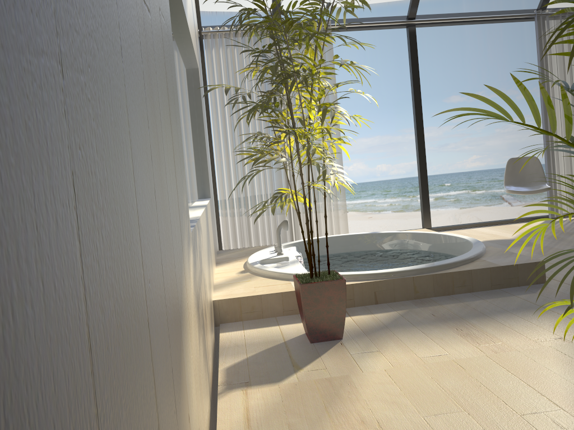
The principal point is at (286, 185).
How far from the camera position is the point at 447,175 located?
15.1 metres

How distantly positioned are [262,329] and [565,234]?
304 cm

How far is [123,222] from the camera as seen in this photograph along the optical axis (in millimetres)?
557

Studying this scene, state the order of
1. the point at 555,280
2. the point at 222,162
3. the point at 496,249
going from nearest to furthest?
the point at 555,280 → the point at 496,249 → the point at 222,162

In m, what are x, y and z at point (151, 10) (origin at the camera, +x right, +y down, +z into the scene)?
(-0.28, -0.36, 1.01)

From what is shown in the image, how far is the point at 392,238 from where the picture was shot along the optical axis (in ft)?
13.4

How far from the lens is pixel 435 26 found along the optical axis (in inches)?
195

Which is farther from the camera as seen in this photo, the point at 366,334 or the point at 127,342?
the point at 366,334

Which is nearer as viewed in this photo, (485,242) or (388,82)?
(485,242)

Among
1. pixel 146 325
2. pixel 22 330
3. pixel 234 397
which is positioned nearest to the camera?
pixel 22 330

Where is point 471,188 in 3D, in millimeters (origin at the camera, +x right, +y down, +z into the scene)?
(5566, 95, 15000)

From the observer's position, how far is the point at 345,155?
50.1 ft

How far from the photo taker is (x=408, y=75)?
15096mm

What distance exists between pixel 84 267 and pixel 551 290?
272cm

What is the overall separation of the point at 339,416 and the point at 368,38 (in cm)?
1477

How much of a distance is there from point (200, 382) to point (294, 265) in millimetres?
1906

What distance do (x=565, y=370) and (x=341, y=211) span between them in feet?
10.2

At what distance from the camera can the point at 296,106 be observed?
2526 mm

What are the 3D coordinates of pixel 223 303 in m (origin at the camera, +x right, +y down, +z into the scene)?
(-0.32, 0.60, 2.52)

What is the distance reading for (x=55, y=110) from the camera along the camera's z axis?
36cm

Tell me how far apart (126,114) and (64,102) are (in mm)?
256

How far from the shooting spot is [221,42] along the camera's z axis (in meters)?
4.58

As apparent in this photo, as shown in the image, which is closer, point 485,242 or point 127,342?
point 127,342
